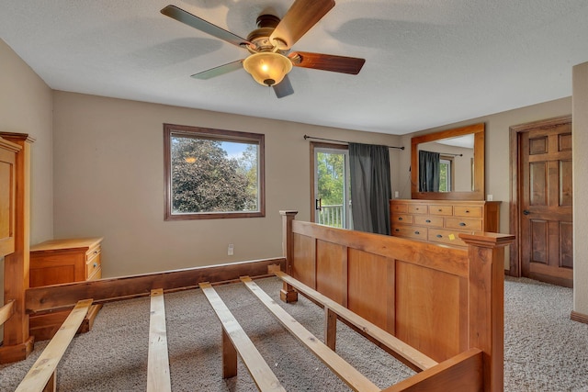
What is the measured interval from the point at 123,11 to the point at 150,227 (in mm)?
2408

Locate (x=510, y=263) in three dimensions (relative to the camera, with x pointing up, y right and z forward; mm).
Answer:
(-940, 3031, 3771)

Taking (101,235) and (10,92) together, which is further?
(101,235)

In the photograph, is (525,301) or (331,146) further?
(331,146)

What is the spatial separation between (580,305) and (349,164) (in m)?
3.31

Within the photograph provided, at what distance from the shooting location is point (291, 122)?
434 cm

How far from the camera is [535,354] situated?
6.28 feet

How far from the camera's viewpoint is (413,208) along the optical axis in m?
4.62

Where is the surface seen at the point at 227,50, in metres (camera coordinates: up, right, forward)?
(1.18, -0.54, 2.20)

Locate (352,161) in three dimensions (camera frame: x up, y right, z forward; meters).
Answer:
(0.63, 1.05, 4.86)

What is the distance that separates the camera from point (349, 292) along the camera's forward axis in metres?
2.06

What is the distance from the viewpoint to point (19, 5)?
1670mm

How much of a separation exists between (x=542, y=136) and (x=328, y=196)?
9.88 feet

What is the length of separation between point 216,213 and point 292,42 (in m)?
2.70

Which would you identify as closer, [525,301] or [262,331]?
[262,331]

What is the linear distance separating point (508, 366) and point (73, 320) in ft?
8.89

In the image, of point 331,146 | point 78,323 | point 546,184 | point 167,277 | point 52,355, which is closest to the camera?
point 52,355

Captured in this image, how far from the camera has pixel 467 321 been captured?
1287 millimetres

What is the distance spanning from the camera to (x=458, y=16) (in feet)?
5.83

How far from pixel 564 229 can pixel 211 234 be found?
4.48m

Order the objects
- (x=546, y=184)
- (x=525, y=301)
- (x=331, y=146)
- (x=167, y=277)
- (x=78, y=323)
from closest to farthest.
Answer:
(x=78, y=323), (x=167, y=277), (x=525, y=301), (x=546, y=184), (x=331, y=146)

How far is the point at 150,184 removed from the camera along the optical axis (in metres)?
3.40

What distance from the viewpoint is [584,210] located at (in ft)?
7.77
